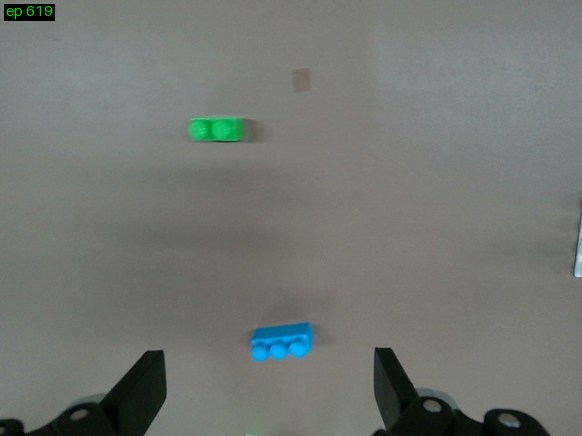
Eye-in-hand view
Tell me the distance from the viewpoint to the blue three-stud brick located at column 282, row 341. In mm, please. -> around 558 millimetres
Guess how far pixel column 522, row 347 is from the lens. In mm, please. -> around 545 millimetres
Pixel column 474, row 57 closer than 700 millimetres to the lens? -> yes
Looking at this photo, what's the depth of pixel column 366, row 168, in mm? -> around 506 millimetres
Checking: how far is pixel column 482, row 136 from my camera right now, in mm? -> around 473 millimetres
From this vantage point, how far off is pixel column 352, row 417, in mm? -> around 626 millimetres
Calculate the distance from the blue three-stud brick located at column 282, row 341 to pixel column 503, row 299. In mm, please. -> around 344 millimetres
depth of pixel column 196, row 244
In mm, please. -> around 575 millimetres
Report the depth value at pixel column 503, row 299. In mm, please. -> around 528 millimetres
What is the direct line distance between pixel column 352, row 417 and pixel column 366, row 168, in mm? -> around 444 millimetres
